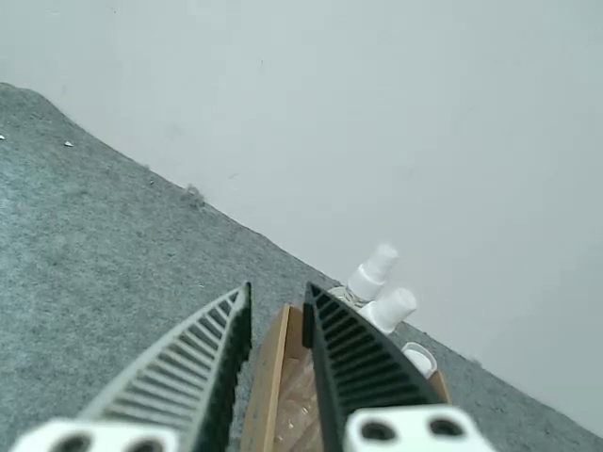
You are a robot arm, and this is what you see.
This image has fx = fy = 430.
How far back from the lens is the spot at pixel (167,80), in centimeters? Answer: 49.9
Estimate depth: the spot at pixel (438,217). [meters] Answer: 0.485
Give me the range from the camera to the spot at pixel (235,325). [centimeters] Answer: 11.1
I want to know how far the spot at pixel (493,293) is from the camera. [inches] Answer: 19.7
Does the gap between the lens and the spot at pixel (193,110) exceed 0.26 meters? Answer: Yes.
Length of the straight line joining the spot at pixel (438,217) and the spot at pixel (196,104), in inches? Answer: 12.2
